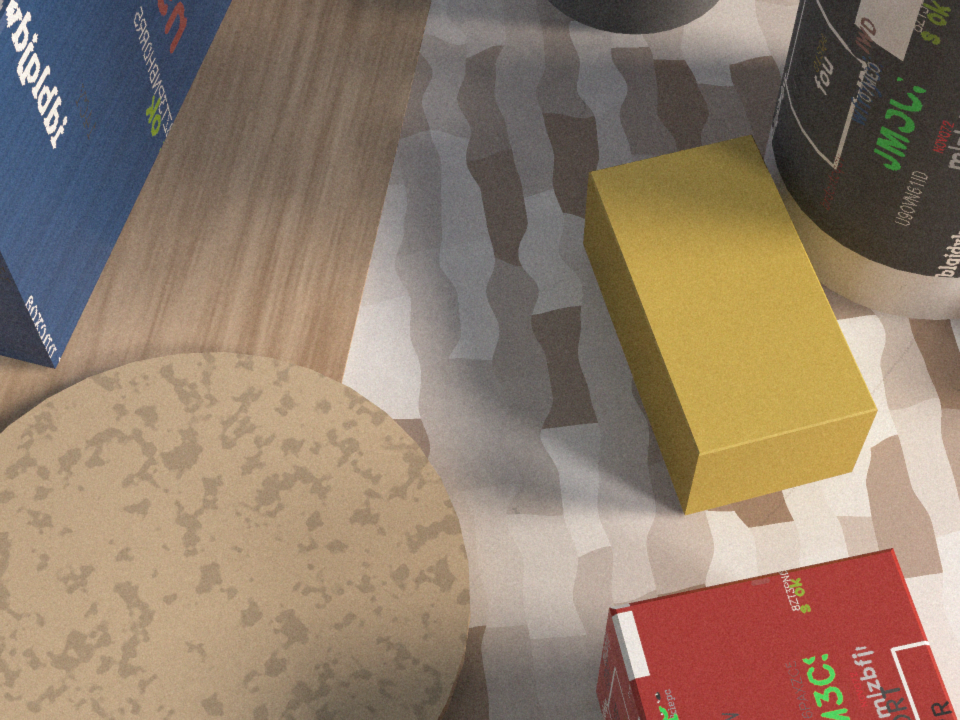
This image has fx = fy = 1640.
Operator: How far away from the viewer does the block at (724,325) sit? I need it in centimetres. Reply in plain English.
Robot: It's about 28.8 centimeters away.
Operator: How far away from the viewer does the surface at (775,294) sit? I need it in centimetres. Reply in plain English.
Robot: It's about 29.1 centimeters away.
Operator: How far away from the viewer does the surface at (106,86) sit? I need it in centimetres. Reply in plain English.
Robot: It's about 30.3 centimeters away.
Operator: How far away from the viewer does the surface at (43,8) sit? I need it in centimetres. Reply in plain English.
Robot: It's about 27.1 centimeters away.
Operator: How far away from the viewer does the surface at (708,307) sit? I need it in centimetres. Reply in plain English.
Robot: It's about 29.0 centimeters away.
Operator: How far away from the viewer does the surface at (284,626) sit? I need it in centimetres. Reply in plain English.
Robot: It's about 28.1 centimeters away.
Operator: Is the surface at (245,152) nearer than 62 centimeters to the camera or not? Answer yes or no.
Robot: yes
